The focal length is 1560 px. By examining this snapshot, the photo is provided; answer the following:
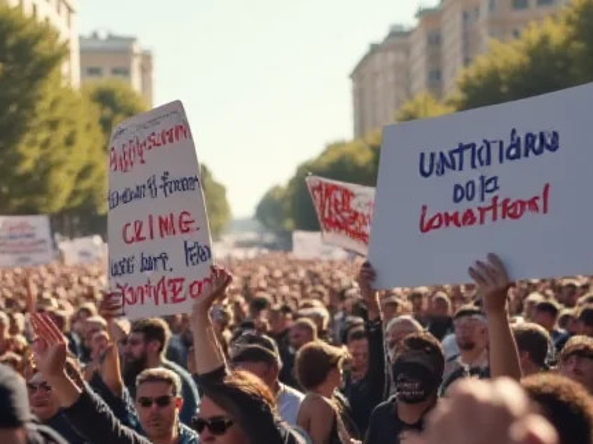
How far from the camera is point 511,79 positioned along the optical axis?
192 ft

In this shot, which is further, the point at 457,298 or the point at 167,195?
the point at 457,298

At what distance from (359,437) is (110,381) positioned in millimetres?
2723

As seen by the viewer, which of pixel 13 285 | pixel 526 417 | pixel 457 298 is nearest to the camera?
pixel 526 417

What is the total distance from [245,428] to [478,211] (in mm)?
1534

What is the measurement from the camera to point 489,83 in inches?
2456

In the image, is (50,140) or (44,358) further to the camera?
(50,140)

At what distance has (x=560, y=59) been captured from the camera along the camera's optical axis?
53.8 m

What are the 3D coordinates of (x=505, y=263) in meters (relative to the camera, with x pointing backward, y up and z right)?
(-5.50, -0.15, 0.73)

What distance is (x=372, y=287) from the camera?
6116 mm

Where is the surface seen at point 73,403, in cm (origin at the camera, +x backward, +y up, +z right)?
(-473, -56, -68)

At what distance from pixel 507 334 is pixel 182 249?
7.94ft

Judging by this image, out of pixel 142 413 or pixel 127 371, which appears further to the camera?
pixel 127 371

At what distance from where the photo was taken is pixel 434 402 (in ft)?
22.2

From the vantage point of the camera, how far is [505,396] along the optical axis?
1605 mm

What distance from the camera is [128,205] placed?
725 cm

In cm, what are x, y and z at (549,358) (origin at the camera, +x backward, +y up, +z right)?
(-934, -81, 151)

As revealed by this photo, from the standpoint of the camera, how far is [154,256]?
23.1 ft

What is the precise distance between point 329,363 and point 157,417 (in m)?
2.15

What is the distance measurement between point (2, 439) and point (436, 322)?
12060mm

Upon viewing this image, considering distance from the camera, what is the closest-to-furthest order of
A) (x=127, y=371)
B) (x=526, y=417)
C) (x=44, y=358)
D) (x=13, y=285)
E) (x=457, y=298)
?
(x=526, y=417)
(x=44, y=358)
(x=127, y=371)
(x=457, y=298)
(x=13, y=285)

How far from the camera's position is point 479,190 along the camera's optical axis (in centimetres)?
572

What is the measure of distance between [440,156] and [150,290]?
1648 mm
